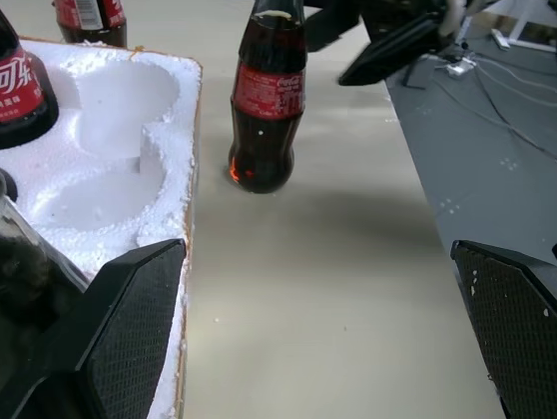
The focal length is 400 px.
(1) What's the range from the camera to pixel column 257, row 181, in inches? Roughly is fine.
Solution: 13in.
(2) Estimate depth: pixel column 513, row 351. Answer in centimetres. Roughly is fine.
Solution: 7cm.
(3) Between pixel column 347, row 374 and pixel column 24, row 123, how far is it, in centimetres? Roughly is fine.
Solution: 24cm.
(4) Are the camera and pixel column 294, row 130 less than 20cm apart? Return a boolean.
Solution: False
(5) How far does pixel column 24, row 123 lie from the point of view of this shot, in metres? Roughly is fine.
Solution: 0.23m.
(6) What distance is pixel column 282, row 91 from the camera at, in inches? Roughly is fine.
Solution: 11in.
